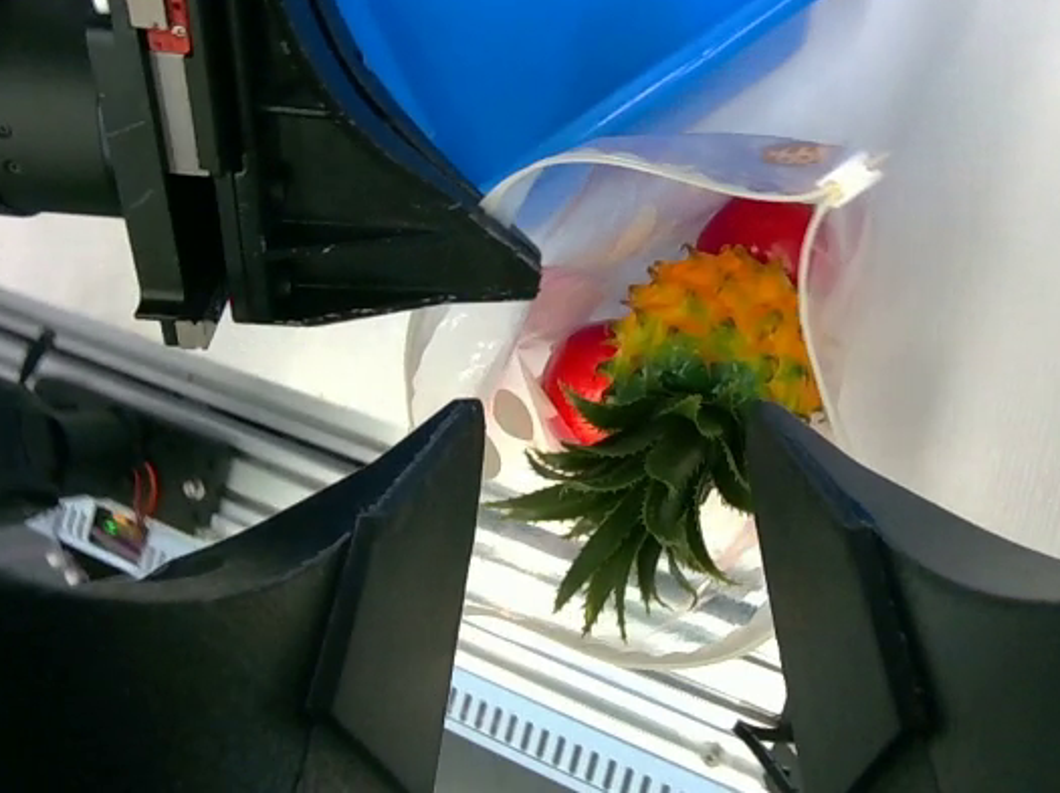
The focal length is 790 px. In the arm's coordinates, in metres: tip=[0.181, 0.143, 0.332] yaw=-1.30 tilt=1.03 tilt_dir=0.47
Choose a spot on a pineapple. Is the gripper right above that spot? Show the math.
Pineapple: pixel (709, 344)
Where the gripper would land: (797, 418)
Error right in the image ≈ -0.020 m
Error up in the image ≈ 0.030 m
Image right, in the arm's axes = (cos(yaw), sin(yaw)) = (cos(-1.30), sin(-1.30)) = (0.267, -0.964)
Image up, in the arm's axes = (-sin(yaw), cos(yaw)) = (0.964, 0.267)
Move = error right × image right + error up × image up = -0.020 × (0.267, -0.964) + 0.030 × (0.964, 0.267) = (0.024, 0.027) m
Goal = tip + move = (0.181, 0.143) + (0.024, 0.027) = (0.205, 0.170) m
Length of the move = √(0.024² + 0.027²) = 0.036 m
Lined up (within 0.02 m)? 0.036 ≥ 0.02, so no
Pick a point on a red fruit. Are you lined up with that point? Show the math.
Red fruit: pixel (576, 360)
Where the gripper would land: (797, 418)
Error right in the image ≈ -0.078 m
Error up in the image ≈ 0.026 m
Image right, in the arm's axes = (cos(yaw), sin(yaw)) = (cos(-1.30), sin(-1.30)) = (0.267, -0.964)
Image up, in the arm's axes = (-sin(yaw), cos(yaw)) = (0.964, 0.267)
Move = error right × image right + error up × image up = -0.078 × (0.267, -0.964) + 0.026 × (0.964, 0.267) = (0.004, 0.082) m
Goal = tip + move = (0.181, 0.143) + (0.004, 0.082) = (0.185, 0.225) m
Length of the move = √(0.004² + 0.082²) = 0.082 m
Lined up (within 0.02 m)? 0.082 ≥ 0.02, so no
